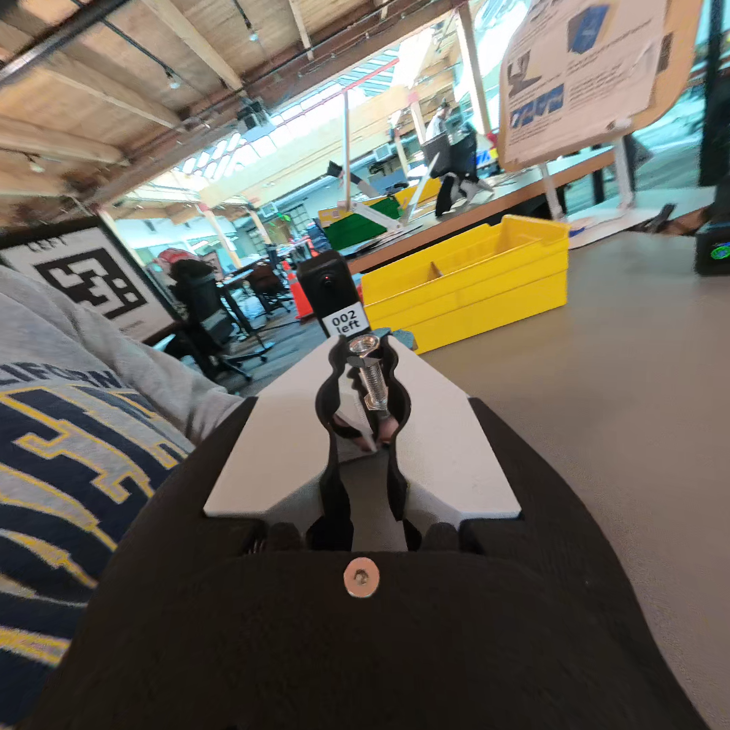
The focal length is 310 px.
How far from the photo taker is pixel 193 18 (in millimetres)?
3402

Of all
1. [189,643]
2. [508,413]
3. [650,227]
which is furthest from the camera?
[650,227]

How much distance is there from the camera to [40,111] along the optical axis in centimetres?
361.3

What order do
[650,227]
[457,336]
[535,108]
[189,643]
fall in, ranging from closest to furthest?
1. [189,643]
2. [457,336]
3. [650,227]
4. [535,108]

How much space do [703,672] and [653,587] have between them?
31 millimetres

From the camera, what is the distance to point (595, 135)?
0.500 metres

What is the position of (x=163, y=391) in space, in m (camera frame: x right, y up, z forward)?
(-0.230, -0.030, 0.350)

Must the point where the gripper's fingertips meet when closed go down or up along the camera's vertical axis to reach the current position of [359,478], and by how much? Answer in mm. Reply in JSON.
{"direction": "down", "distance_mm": 124}

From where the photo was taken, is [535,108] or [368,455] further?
[535,108]

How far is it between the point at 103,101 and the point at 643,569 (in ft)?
20.208

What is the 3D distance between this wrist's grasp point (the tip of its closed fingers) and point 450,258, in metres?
0.478

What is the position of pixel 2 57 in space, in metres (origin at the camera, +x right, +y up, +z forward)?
(-3.207, 2.716, 2.706)

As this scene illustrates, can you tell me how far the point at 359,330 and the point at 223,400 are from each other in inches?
8.44

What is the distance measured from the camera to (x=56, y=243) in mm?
652

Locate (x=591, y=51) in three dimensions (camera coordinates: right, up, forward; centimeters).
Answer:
(36.3, 50.4, 49.2)

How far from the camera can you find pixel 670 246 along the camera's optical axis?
43.2 centimetres

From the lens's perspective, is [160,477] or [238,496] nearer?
[238,496]

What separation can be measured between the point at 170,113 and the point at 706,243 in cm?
659.3

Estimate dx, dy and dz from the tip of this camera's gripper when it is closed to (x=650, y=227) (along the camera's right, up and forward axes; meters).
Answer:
(0.468, 0.212, 0.349)

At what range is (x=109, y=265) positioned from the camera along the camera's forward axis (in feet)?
2.389

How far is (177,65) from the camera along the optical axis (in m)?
3.931

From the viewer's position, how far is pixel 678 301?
32.7 cm

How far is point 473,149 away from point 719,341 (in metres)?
2.309

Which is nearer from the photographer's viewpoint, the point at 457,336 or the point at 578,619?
the point at 578,619

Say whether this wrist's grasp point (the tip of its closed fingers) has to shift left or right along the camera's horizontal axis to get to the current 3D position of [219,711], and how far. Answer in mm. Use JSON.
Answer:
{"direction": "left", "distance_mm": 18}

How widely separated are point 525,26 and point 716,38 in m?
1.539

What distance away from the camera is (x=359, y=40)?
469.6cm
